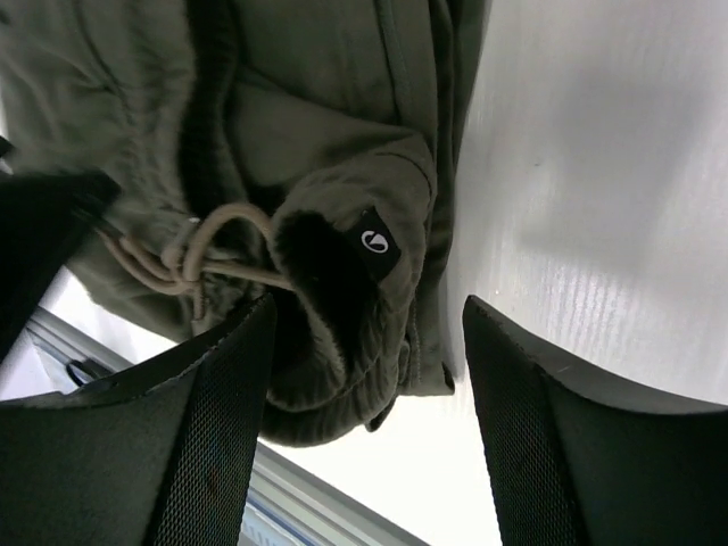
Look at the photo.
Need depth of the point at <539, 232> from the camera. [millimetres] Estimated at 181 mm.
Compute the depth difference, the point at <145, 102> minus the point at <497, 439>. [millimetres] Close to 65 mm.
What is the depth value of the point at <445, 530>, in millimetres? Close to 274 mm.
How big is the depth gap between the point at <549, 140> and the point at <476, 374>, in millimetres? Something like 32 mm.
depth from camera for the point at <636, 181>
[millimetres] I'd estimate 155 mm.
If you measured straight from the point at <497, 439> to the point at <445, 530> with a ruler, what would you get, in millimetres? About 205 mm apart.
